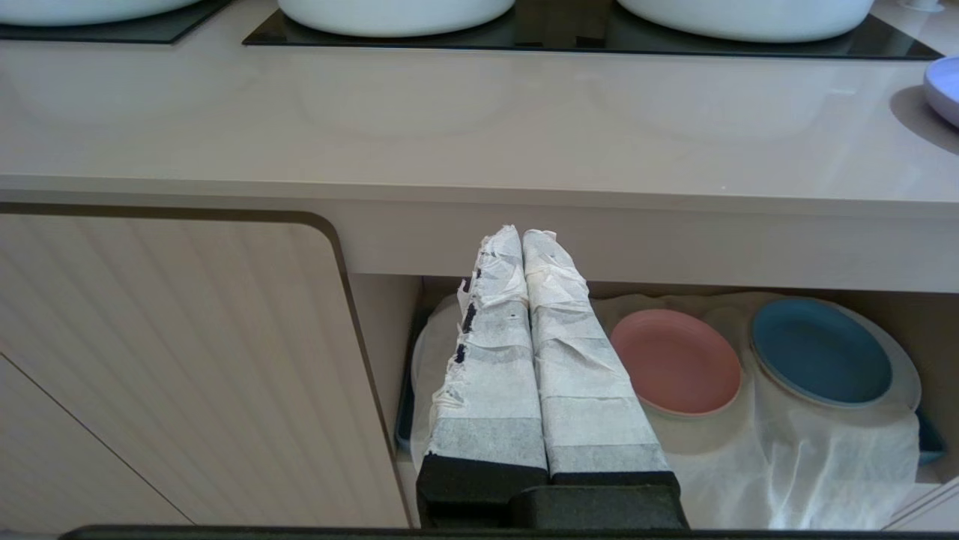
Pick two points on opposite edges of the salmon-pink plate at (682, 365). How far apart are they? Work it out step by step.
Real size ≈ 18.1 cm
Opposite edges: (655, 310), (706, 414)
Size in the image = √((706 - 655)² + (414 - 310)²) = 116 px
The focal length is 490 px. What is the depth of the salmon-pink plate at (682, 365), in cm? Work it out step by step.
Distance from the camera = focal length · real size / size in the image = 490 · 18.1 / 116 = 76.5 cm
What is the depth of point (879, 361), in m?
0.724
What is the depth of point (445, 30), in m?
0.563
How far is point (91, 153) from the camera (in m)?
0.393
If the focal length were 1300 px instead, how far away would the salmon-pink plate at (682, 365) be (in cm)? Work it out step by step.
Distance from the camera = focal length · real size / size in the image = 1300 · 18.1 / 116 = 202.8 cm
